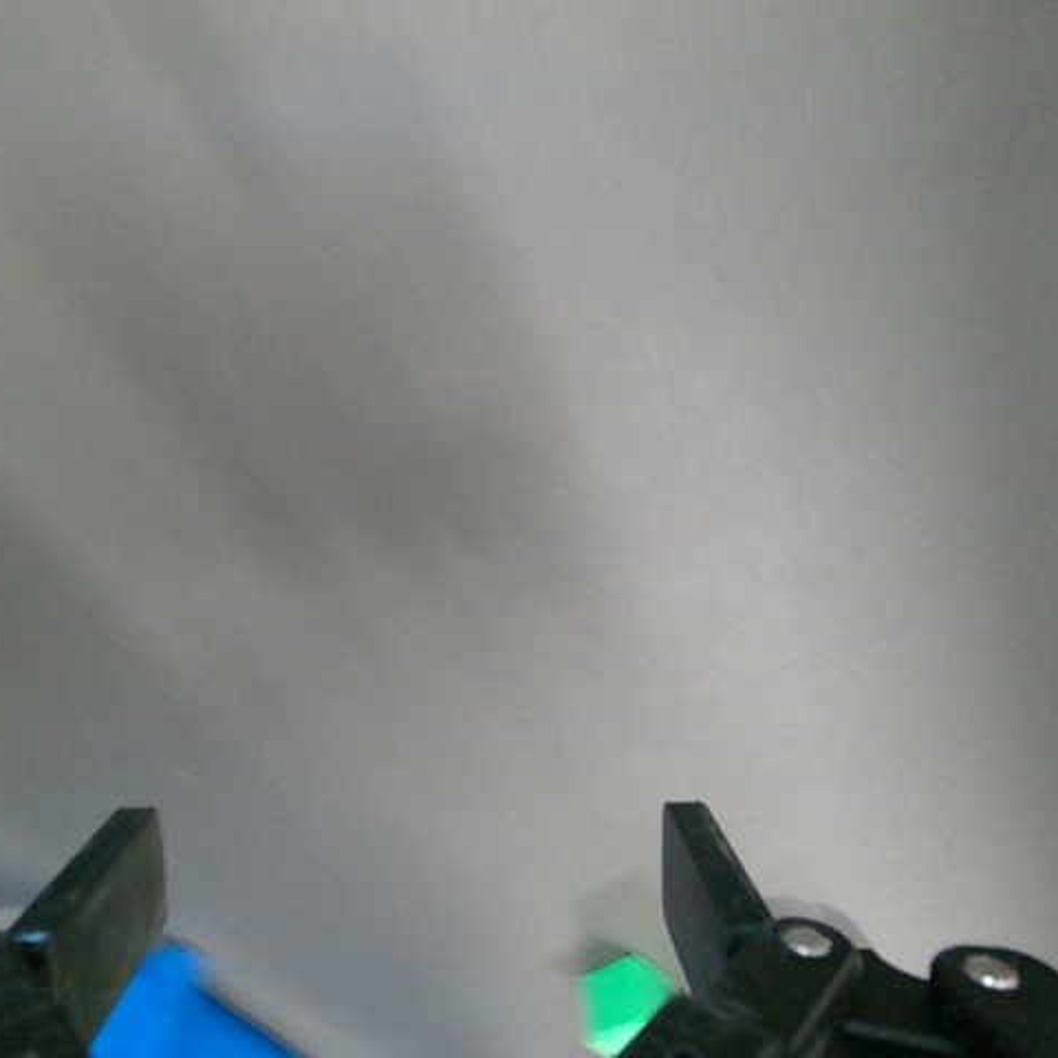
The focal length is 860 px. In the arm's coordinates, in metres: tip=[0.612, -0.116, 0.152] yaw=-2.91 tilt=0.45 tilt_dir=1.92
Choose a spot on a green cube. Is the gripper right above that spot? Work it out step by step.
Green cube: at (624, 1006)
Spot straight below the gripper: (411, 489)
Offset right in the picture ≈ 0.094 m
Offset up in the picture ≈ -0.295 m
Picture right, in the arm's axes = (cos(yaw), sin(yaw)) = (cos(-2.91), sin(-2.91)) = (-0.973, -0.230)
Picture up, in the arm's axes = (-sin(yaw), cos(yaw)) = (0.230, -0.973)
Move = offset right * picture right + offset up * picture up = 0.094 * (-0.973, -0.230) + (-0.295) * (0.230, -0.973) = (-0.159, 0.265) m
New position = tip + move = (0.612, -0.116) + (-0.159, 0.265) = (0.453, 0.149) m
Length of the move = sqrt((-0.159)^2 + 0.265^2) = 0.309 m
Lined up (within 0.02 m)? 0.309 >= 0.02, so no
